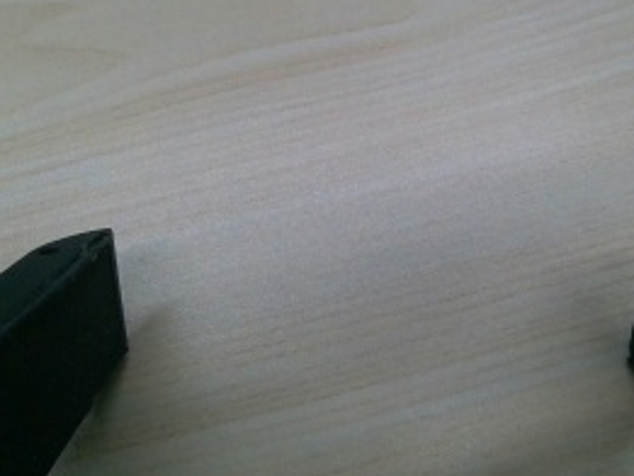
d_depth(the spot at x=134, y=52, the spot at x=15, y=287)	6 cm.
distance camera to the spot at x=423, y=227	11 cm.
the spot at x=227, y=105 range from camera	12 cm.
